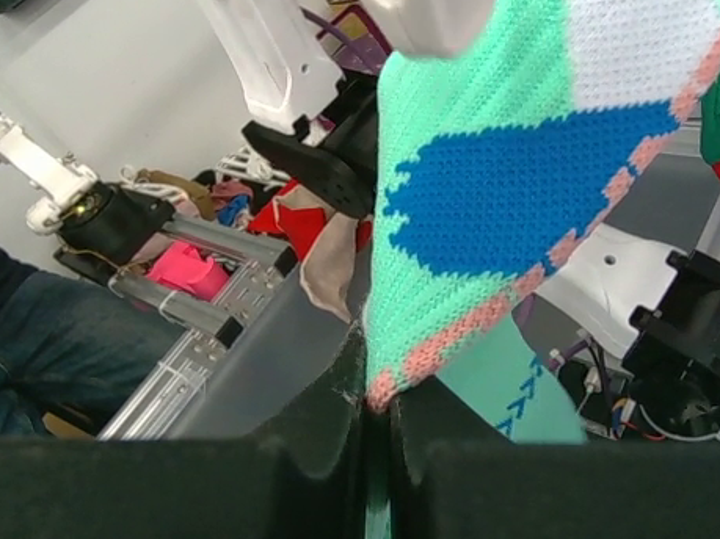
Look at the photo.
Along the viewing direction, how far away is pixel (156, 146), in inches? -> Close to 85.6 inches.
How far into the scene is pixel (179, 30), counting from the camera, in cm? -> It's about 213.5 centimeters away.
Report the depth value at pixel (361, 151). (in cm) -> The depth is 44.4 centimeters.
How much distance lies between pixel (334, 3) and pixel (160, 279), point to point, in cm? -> My estimate is 200.0 centimeters.
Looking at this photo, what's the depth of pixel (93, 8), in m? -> 1.930 meters from the camera.
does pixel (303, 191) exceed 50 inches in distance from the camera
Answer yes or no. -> no
